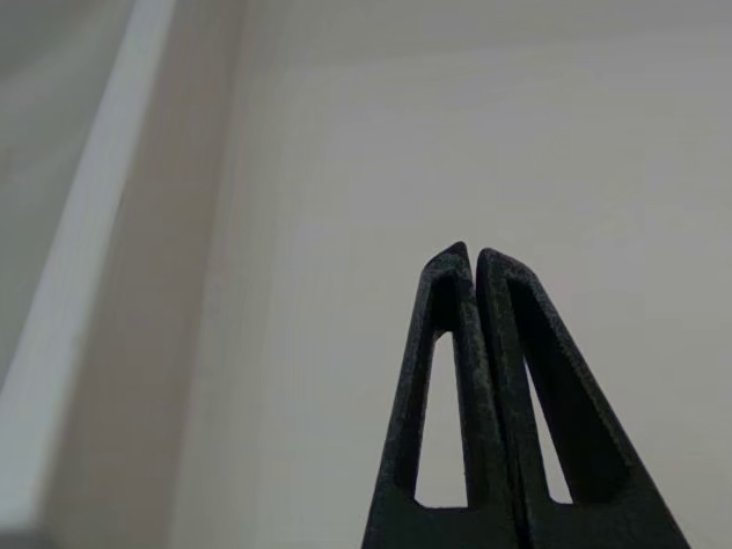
Which is nearer to us in this shot, point x=195, y=269 or point x=140, y=254? Answer in JSON. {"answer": "point x=140, y=254"}
camera to the bench @ x=723, y=173 distance pls
Give it in cm. Answer in JSON. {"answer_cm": 27}
What's the additional depth of point x=385, y=12 compared with point x=476, y=121 (cm)? Answer in JSON. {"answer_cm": 6}
How much distance separates the camera from point x=191, y=490 (cm)? Answer in JSON. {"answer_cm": 21}
